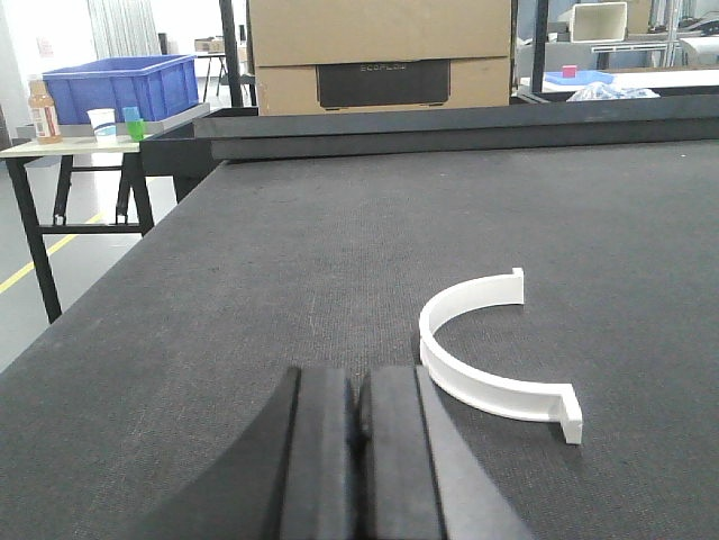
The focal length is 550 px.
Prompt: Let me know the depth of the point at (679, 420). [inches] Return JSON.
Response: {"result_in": 13.0}

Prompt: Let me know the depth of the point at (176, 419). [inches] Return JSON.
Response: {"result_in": 14.0}

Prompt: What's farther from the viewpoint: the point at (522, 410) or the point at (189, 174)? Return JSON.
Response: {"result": "point at (189, 174)"}

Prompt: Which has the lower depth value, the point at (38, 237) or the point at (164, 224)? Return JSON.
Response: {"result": "point at (164, 224)"}

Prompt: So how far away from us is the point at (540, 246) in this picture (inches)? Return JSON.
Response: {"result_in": 23.3}

